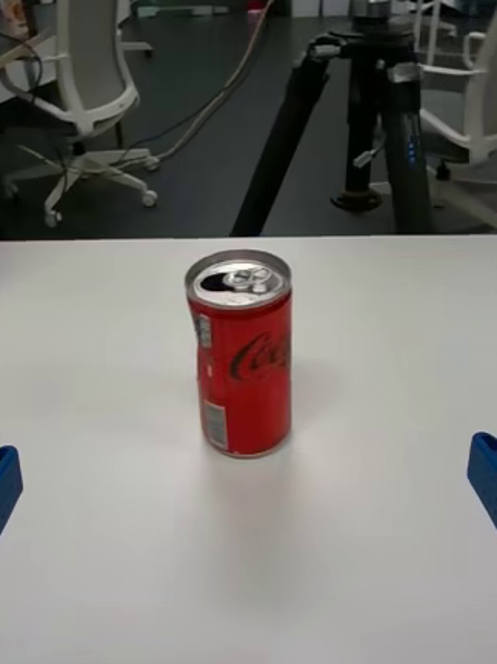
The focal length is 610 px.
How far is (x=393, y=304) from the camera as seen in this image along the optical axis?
0.448 m

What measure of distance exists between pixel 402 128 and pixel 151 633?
0.561 m

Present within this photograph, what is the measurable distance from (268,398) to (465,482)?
0.110 meters

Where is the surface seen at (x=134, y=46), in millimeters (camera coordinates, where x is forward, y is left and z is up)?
(4870, 955, 2389)

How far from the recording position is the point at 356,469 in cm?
32.7

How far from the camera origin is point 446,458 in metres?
0.329

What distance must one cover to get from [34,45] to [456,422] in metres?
2.078

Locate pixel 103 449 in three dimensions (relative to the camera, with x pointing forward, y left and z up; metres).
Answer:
(0.344, 0.081, -0.065)

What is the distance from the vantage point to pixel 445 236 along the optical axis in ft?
1.724

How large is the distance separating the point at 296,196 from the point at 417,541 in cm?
242.3

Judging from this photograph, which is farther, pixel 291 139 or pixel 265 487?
pixel 291 139

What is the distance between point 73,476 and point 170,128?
314.0 centimetres

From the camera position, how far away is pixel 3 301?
0.468 metres

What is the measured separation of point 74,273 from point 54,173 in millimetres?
2432

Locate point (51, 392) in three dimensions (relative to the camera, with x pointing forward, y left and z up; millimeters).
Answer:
(384, 125, -38)

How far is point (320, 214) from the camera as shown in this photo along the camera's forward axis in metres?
2.458

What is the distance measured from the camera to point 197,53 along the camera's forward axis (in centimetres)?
486.0

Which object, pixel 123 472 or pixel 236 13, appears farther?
pixel 236 13

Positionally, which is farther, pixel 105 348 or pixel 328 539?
pixel 105 348

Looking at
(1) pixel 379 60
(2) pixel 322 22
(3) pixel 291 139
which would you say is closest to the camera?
(1) pixel 379 60

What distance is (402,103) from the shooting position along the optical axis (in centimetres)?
63.6

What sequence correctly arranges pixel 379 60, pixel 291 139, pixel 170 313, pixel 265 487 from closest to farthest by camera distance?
pixel 265 487
pixel 170 313
pixel 379 60
pixel 291 139

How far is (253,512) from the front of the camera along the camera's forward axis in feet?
1.007
